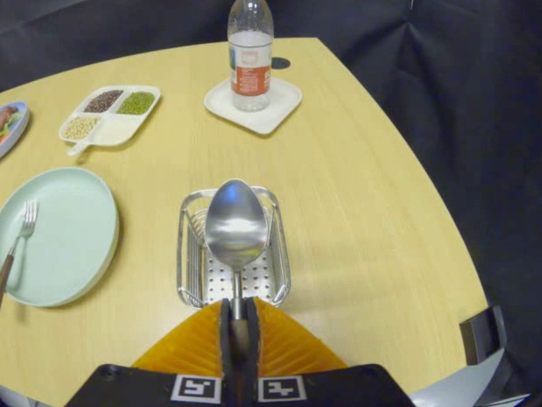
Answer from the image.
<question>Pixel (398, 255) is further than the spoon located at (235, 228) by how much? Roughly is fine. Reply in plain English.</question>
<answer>The range offset of pixel (398, 255) beyond the spoon located at (235, 228) is 13 cm.</answer>
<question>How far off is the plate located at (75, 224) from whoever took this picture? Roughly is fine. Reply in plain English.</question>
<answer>The image puts the plate located at (75, 224) at a depth of 28 cm.</answer>
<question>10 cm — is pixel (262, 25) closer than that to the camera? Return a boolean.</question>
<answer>False</answer>
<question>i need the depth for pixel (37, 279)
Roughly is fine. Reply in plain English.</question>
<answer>From the lens, pixel (37, 279) is about 23 cm away.</answer>
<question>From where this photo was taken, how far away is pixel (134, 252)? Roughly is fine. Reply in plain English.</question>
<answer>Pixel (134, 252) has a depth from the camera of 28 cm.</answer>
